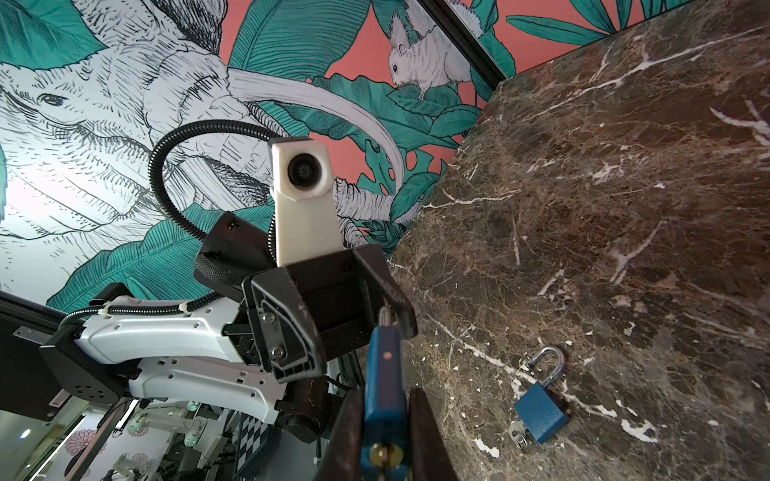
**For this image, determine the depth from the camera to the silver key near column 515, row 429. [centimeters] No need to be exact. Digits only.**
27

